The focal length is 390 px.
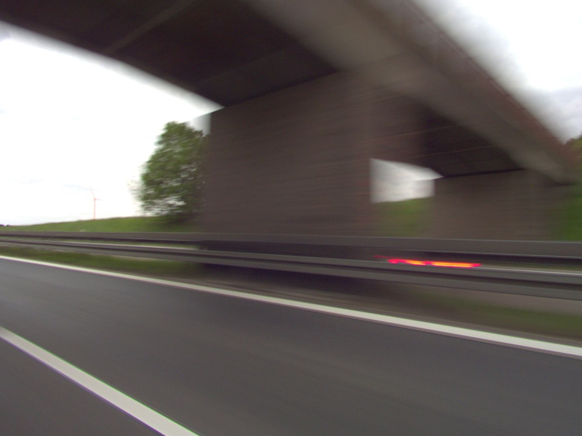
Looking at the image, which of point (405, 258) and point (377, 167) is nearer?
point (405, 258)

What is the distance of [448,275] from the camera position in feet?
19.8

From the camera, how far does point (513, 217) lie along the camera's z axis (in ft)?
62.2

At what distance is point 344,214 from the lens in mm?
7802

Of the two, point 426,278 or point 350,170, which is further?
point 350,170

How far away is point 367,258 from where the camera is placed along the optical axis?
6.79 m

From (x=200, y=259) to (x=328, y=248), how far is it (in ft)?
11.0

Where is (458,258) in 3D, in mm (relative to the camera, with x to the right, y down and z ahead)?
(3470, 807, 8311)

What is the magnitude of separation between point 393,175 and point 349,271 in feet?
7.29

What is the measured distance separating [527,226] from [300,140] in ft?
48.4

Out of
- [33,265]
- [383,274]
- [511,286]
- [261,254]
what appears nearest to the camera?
[511,286]

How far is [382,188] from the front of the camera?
24.9ft

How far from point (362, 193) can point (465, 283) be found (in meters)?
2.53

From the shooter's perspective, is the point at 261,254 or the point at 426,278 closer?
the point at 426,278

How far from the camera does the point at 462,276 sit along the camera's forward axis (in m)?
5.89

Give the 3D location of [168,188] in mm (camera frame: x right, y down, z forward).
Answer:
(-12387, -2917, 38942)

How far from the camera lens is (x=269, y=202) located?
9074mm

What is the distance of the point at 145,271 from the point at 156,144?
32778mm

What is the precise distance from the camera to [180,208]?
38.2m

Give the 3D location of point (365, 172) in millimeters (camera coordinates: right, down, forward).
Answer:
(1416, -848, 7611)

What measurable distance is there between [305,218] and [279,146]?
1.80 meters

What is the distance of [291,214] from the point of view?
869 centimetres

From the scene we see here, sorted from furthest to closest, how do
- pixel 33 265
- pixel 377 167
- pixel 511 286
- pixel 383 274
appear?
pixel 33 265
pixel 377 167
pixel 383 274
pixel 511 286
